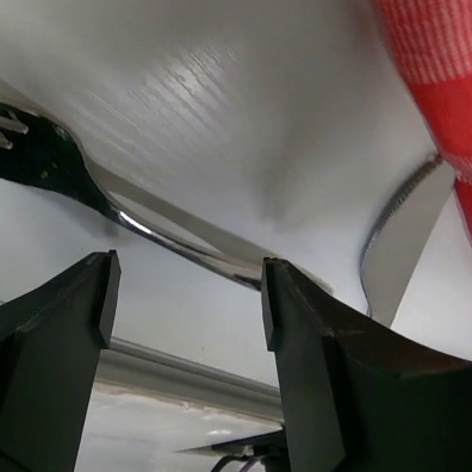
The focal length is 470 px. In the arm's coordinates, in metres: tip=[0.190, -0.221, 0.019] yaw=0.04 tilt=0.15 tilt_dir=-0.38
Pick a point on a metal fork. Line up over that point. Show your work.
Metal fork: at (16, 143)
Spot straight below the gripper: (182, 236)
Gap right in the image ~ -0.038 m
Gap up in the image ~ 0.049 m
Image right, in the arm's axes = (cos(yaw), sin(yaw)) = (cos(0.04), sin(0.04)) = (0.999, 0.040)
Image up, in the arm's axes = (-sin(yaw), cos(yaw)) = (-0.040, 0.999)
Move = gap right * image right + gap up * image up = -0.038 * (0.999, 0.040) + 0.049 * (-0.040, 0.999) = (-0.040, 0.047) m
Goal = tip + move = (0.190, -0.221) + (-0.040, 0.047) = (0.150, -0.174) m
Length of the move = sqrt((-0.040)**2 + 0.047**2) = 0.062 m
Lined up before moving (within 0.02 m)? 0.062 >= 0.02, so no
